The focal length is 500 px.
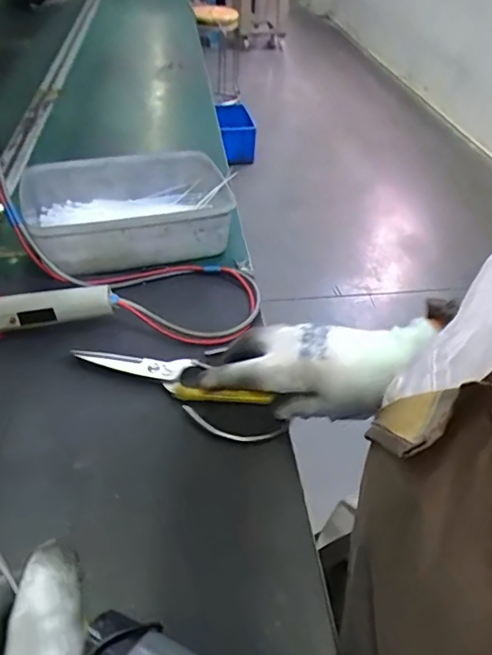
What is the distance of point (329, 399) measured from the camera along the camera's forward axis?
1.207ft

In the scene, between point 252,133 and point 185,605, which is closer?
point 185,605

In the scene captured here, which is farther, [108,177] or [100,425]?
[108,177]

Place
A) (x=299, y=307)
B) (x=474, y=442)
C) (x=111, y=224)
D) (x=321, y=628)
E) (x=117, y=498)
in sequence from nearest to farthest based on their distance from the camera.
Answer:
1. (x=474, y=442)
2. (x=321, y=628)
3. (x=117, y=498)
4. (x=111, y=224)
5. (x=299, y=307)

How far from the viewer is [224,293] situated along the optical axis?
535 mm

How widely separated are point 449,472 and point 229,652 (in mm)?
200

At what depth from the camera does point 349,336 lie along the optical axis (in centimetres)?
37.8

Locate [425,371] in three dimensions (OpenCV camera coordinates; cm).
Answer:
(8.1, 2.0, 22.9)

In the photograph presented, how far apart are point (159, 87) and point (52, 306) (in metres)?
0.781

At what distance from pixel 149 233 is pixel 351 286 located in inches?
51.46

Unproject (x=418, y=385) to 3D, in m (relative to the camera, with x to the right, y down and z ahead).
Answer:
(0.077, 0.026, 0.225)

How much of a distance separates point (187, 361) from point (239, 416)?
2.93 inches

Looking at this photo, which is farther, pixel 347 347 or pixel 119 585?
pixel 347 347

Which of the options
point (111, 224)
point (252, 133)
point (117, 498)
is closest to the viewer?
point (117, 498)

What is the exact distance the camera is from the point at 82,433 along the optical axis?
0.392 metres

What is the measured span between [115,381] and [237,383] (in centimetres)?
11.1

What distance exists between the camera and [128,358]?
447 mm

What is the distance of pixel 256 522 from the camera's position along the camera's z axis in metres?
0.353

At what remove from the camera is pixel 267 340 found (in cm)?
39.4

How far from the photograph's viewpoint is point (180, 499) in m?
0.359

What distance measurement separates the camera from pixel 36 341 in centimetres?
46.6

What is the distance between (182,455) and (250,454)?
0.172 feet

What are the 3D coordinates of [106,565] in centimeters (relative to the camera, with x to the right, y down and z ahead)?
(-9.0, 15.4, 32.5)
